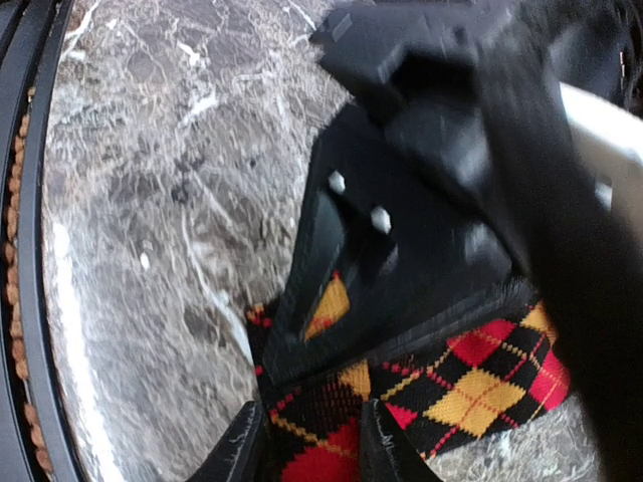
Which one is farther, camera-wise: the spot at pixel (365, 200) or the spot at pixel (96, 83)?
spot at pixel (96, 83)
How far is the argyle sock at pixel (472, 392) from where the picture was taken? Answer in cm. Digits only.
13.1
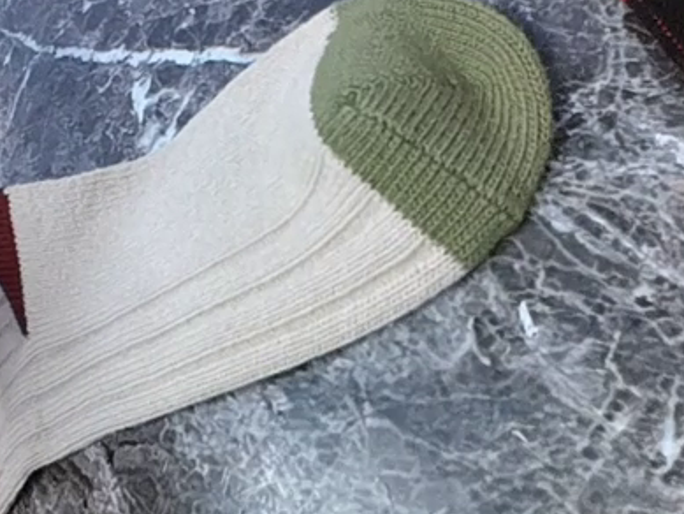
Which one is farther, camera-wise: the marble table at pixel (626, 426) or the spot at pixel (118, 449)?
spot at pixel (118, 449)
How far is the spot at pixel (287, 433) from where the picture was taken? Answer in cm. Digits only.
11.3
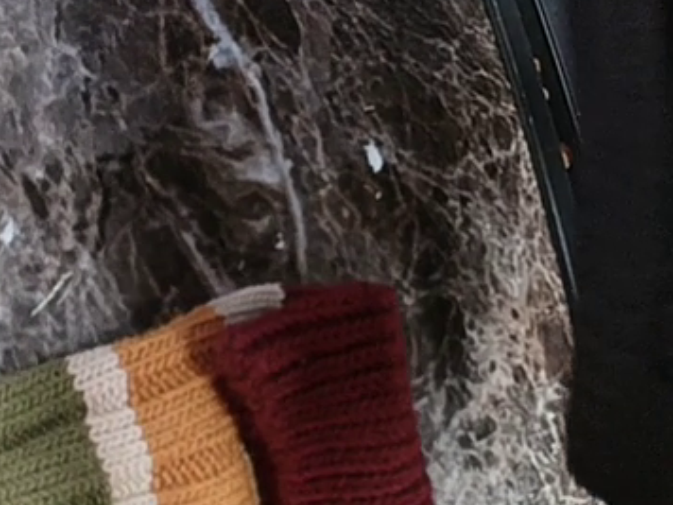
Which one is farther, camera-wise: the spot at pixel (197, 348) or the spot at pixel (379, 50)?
spot at pixel (379, 50)
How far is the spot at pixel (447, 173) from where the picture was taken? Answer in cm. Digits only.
12.4
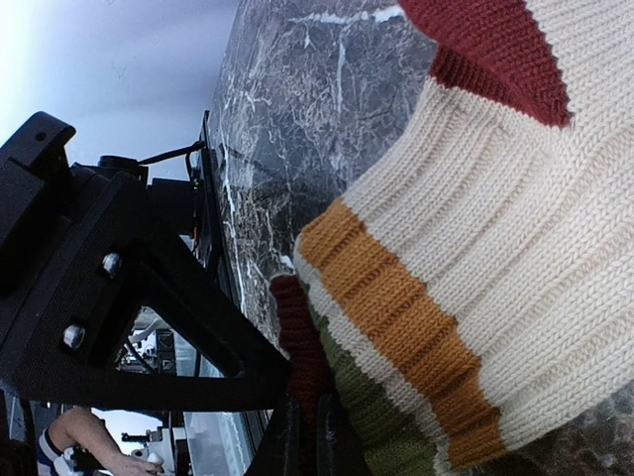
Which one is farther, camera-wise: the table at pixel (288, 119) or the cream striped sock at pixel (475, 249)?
table
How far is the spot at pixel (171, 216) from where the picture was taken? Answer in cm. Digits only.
33.7
